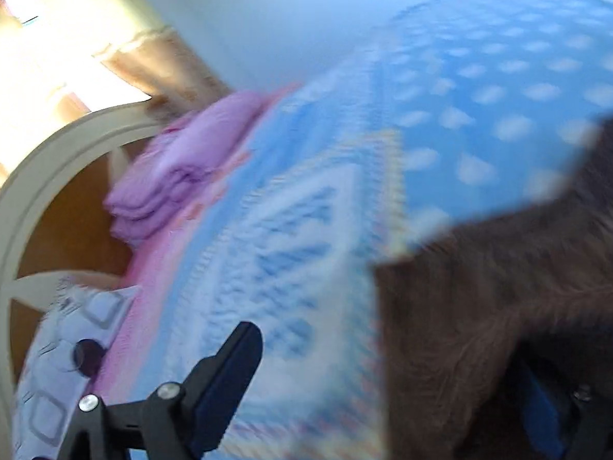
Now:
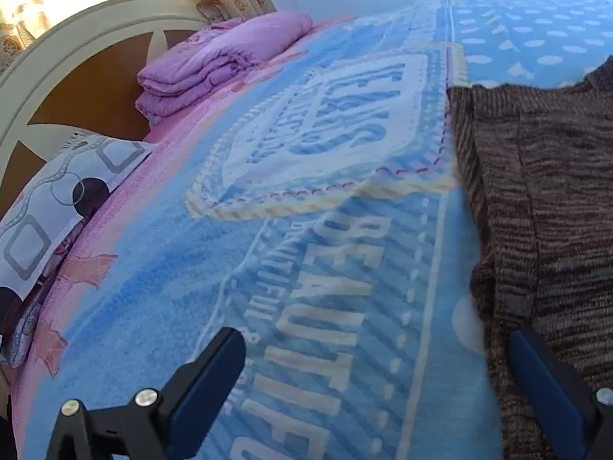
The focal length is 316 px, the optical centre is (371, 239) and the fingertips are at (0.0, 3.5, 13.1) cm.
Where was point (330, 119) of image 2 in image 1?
[266, 293]
